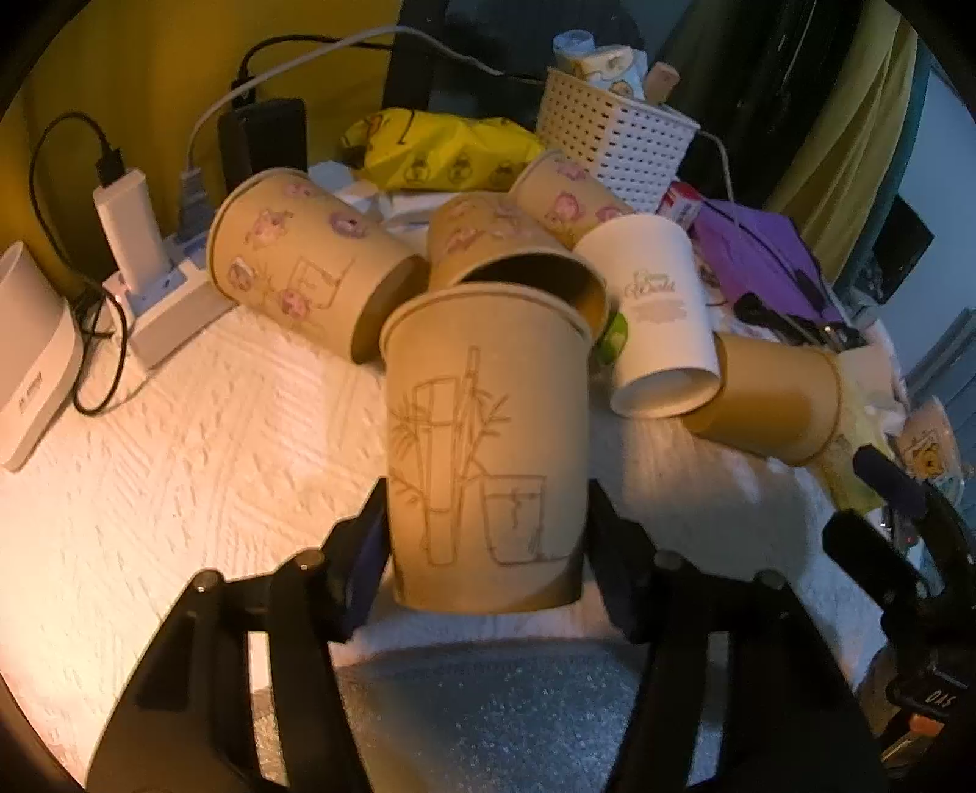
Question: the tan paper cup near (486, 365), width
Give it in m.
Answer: 0.054 m

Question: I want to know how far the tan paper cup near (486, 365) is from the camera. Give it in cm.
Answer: Roughly 9.1 cm from the viewpoint.

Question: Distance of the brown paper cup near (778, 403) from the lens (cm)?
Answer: Roughly 13.4 cm from the viewpoint.

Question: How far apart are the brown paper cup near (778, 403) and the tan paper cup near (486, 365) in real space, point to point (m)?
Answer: I'd say 0.142 m.

